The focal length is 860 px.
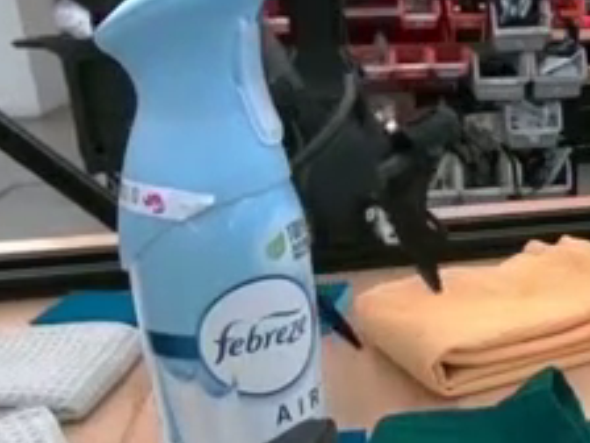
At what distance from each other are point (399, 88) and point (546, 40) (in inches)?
16.91

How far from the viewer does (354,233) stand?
72.9 cm

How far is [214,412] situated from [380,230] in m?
0.47

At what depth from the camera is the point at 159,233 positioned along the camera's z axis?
27.7 cm

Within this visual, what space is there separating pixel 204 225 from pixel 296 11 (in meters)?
0.44

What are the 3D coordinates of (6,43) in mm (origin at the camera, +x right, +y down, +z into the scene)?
(-1524, -954, 5344)

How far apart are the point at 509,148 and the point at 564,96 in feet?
0.71

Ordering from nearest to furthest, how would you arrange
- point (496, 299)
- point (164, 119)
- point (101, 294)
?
1. point (164, 119)
2. point (496, 299)
3. point (101, 294)

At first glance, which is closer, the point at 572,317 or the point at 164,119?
the point at 164,119

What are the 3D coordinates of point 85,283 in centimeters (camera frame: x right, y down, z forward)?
(-16.9, 5.4, 77.6)

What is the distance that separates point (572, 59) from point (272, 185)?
2246 millimetres

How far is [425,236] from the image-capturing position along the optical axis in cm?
52.5

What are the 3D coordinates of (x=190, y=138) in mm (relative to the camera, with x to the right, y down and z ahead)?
(-29, -24, 275)

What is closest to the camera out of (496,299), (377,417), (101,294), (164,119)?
(164,119)

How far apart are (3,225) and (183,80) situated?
3853mm

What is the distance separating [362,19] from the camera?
2491mm

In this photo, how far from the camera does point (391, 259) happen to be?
2.489 ft

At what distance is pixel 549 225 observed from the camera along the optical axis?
2.544 feet

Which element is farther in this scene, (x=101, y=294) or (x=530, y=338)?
(x=101, y=294)

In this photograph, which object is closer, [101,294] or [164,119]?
[164,119]

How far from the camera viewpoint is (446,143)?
1.655 feet

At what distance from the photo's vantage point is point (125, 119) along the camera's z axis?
42.5 centimetres

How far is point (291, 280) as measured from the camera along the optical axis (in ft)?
0.94
